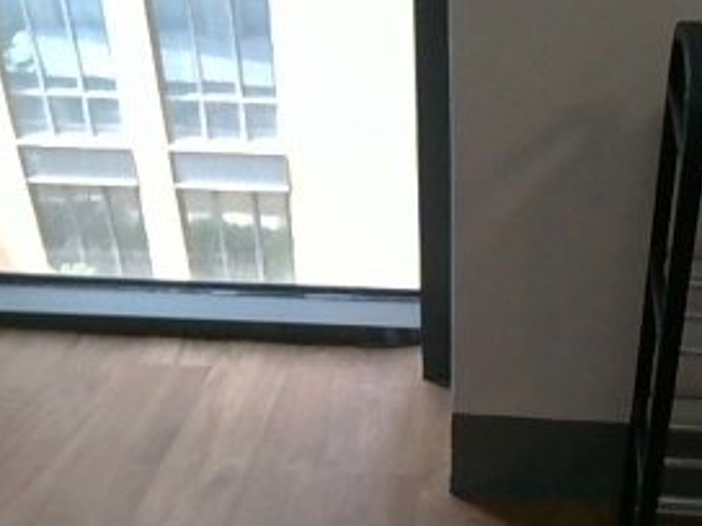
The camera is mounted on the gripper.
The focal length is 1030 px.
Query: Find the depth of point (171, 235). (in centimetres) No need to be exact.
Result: 162 cm.
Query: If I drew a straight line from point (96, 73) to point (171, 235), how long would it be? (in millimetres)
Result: 248 mm.
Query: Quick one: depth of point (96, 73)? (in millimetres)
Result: 1541 mm.
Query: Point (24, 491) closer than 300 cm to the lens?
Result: Yes.
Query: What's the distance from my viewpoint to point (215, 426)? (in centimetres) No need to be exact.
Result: 130 cm.
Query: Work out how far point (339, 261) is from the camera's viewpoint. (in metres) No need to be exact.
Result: 1.57 m.
